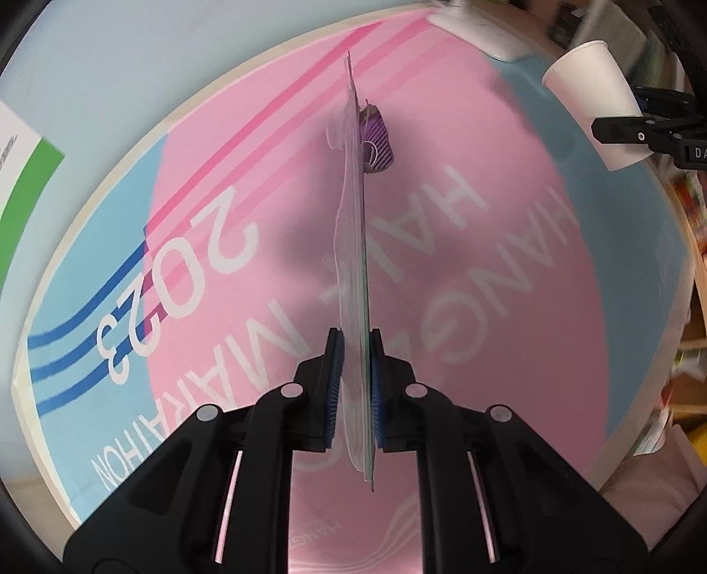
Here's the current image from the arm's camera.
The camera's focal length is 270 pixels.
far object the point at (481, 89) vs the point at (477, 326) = the point at (481, 89)
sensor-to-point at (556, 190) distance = 16.3 cm
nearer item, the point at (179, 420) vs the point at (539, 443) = the point at (539, 443)
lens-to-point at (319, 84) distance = 18.4 cm
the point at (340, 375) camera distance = 9.5 cm
